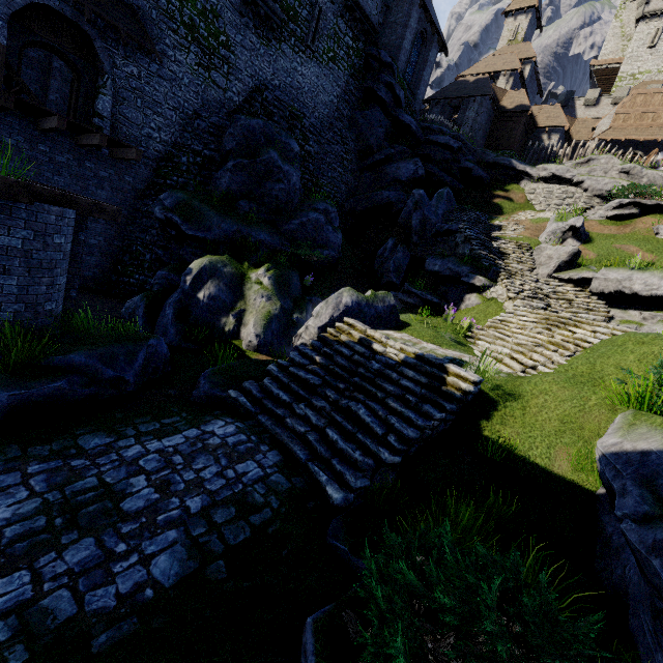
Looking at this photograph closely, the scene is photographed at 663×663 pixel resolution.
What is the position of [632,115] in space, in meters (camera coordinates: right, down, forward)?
(27.35, -19.63, 30.12)

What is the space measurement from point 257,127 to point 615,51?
208ft

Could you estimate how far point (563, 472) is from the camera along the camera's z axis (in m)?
5.97

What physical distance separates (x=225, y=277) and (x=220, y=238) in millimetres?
2534

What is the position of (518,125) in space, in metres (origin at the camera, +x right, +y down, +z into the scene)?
(18.58, -20.43, 32.94)

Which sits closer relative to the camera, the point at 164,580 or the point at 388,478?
the point at 164,580

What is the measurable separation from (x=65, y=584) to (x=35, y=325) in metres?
5.98

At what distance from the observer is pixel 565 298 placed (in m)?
14.0

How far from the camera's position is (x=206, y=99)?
16688mm

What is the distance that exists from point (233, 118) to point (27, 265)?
13460 mm

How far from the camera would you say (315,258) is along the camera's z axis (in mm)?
17406

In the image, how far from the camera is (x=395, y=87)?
78.9ft

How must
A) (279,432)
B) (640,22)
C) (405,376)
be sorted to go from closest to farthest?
1. (279,432)
2. (405,376)
3. (640,22)

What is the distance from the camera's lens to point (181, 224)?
13.3 meters

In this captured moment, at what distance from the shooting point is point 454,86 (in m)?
34.8

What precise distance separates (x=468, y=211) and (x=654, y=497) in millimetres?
22252

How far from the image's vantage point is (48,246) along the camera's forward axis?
22.7ft

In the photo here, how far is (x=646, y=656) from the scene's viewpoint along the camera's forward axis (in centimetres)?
338

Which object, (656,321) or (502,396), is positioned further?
(656,321)

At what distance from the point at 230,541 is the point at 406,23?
33.8m

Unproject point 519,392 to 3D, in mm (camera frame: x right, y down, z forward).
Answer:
(4263, 1374, 7516)

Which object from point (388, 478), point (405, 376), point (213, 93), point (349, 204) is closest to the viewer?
point (388, 478)

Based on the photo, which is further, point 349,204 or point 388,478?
point 349,204
